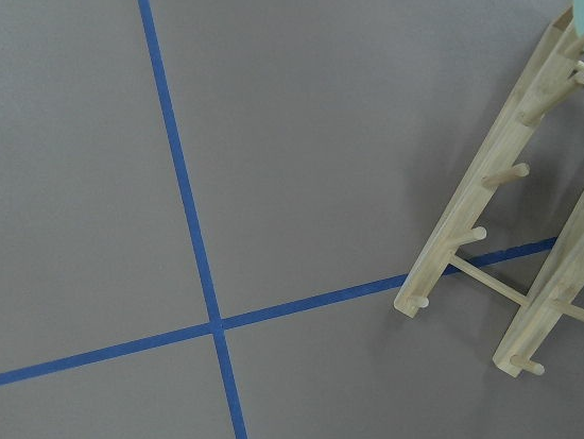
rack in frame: Yes.
